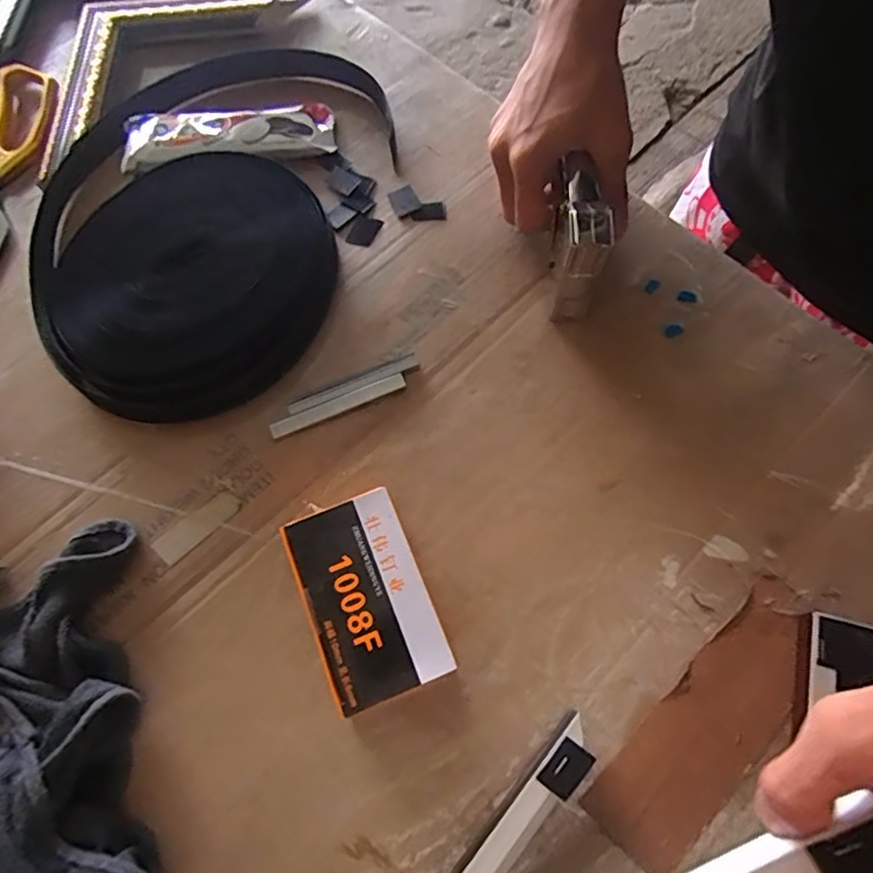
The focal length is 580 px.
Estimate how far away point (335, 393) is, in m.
0.364
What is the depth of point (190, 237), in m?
0.407
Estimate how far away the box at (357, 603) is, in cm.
31.4
